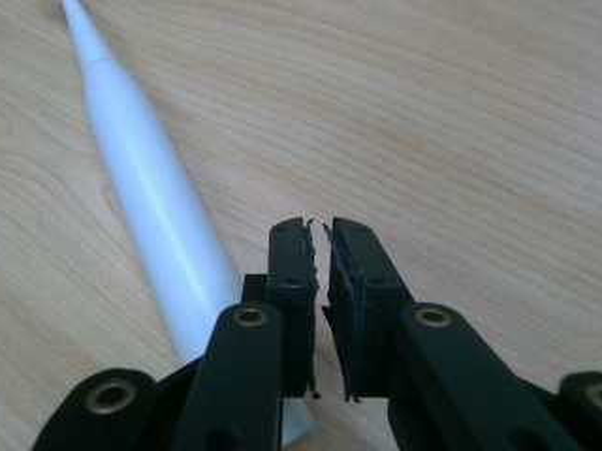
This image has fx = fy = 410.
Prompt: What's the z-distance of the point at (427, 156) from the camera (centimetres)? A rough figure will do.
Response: 16 centimetres

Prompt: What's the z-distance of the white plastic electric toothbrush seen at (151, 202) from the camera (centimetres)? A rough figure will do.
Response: 13 centimetres

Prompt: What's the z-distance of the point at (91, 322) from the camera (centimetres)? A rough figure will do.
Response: 13 centimetres

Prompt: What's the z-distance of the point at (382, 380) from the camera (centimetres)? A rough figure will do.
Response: 8 centimetres

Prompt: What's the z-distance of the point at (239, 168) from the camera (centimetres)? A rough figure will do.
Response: 15 centimetres

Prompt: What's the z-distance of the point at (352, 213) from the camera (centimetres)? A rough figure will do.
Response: 15 centimetres

